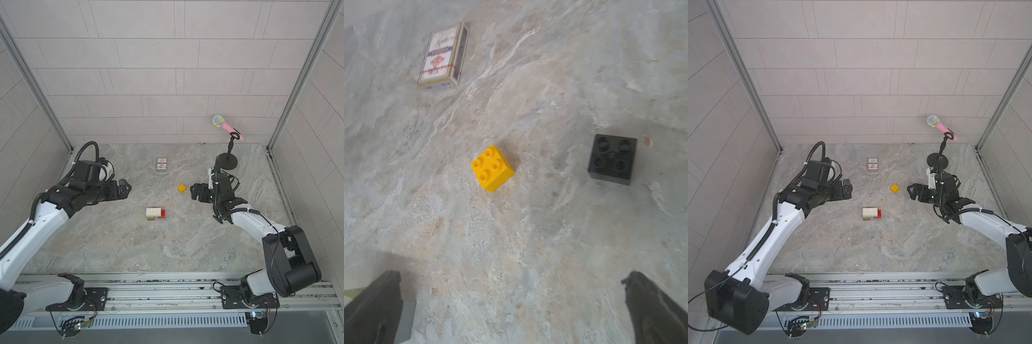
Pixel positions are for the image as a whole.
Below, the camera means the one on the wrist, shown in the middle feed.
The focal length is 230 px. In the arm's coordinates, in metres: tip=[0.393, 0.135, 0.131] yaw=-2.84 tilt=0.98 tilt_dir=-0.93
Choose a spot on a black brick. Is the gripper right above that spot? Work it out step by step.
Black brick: pixel (612, 159)
Spot straight below the gripper: (576, 274)
Error right in the image ~ 0.042 m
Error up in the image ~ 0.079 m
Image right, in the arm's axes = (cos(yaw), sin(yaw)) = (cos(-2.84), sin(-2.84)) = (-0.955, -0.297)
Image up, in the arm's axes = (-sin(yaw), cos(yaw)) = (0.297, -0.955)
Move = error right * image right + error up * image up = 0.042 * (-0.955, -0.297) + 0.079 * (0.297, -0.955) = (-0.017, -0.088) m
Target = tip + move = (0.393, 0.135) + (-0.017, -0.088) = (0.376, 0.047) m
Distance to move = sqrt((-0.017)**2 + (-0.088)**2) = 0.090 m
Lined up (within 0.02 m)? 0.090 >= 0.02, so no
